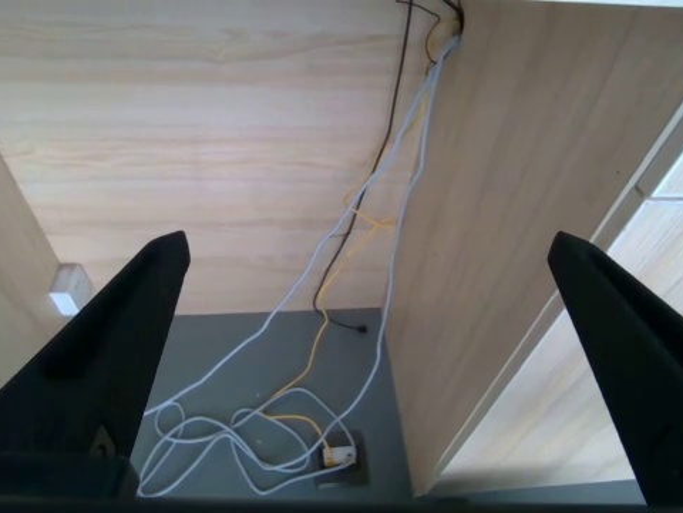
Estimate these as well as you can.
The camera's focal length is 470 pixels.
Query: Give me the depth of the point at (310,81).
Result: Roughly 75.8 centimeters from the viewpoint.
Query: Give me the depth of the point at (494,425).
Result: Roughly 63.7 centimeters from the viewpoint.
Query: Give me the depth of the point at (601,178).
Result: Roughly 39.8 centimeters from the viewpoint.
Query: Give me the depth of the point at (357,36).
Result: Roughly 71.5 centimeters from the viewpoint.
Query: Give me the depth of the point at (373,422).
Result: Roughly 101.1 centimeters from the viewpoint.
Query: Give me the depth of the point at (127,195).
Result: Roughly 87.9 centimeters from the viewpoint.
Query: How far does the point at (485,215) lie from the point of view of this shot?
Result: It's 61.1 centimeters away.
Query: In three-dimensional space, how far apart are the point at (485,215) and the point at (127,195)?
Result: approx 63.3 centimeters
